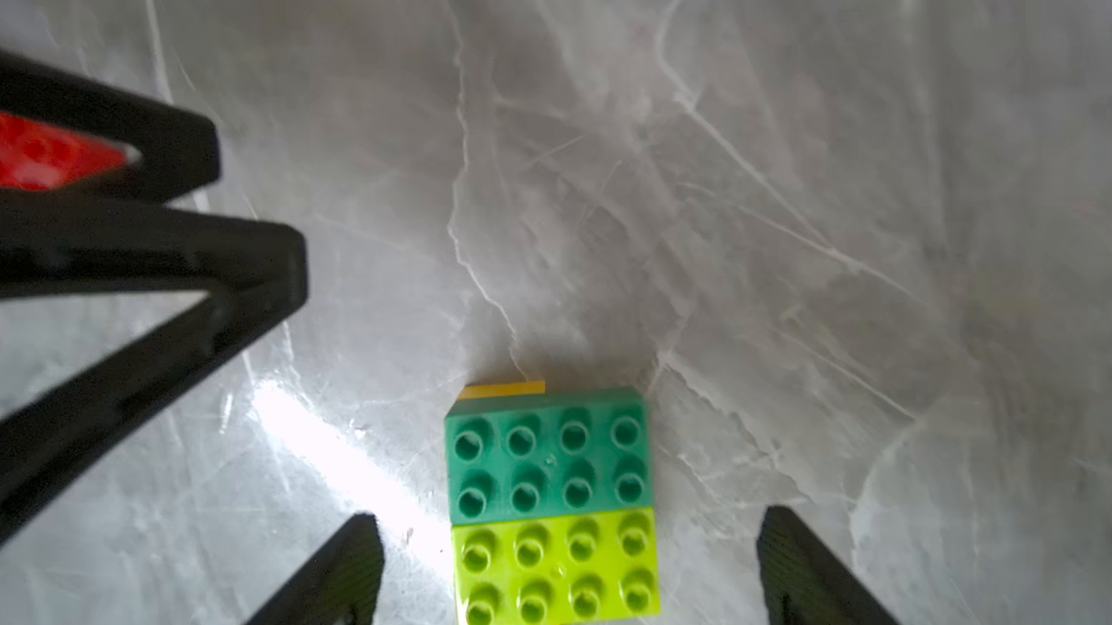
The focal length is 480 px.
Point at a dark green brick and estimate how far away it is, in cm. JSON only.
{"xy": [548, 460], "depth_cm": 15.1}
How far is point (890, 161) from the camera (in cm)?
19.4
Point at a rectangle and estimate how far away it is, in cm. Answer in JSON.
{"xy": [555, 509], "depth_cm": 15.0}
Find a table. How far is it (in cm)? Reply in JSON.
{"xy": [841, 212], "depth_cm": 19.3}
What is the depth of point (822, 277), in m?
0.193
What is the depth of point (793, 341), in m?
0.192
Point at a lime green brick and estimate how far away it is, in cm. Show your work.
Location: (555, 571)
Opposite edges: (456, 580), (657, 561)
Span in the image = √((657 - 456)² + (580 - 561)²) = 202 px
Physical span ≈ 6.3 cm
Depth = focal length · physical span / span in the image = 480 · 6.3 / 202 = 15.0 cm
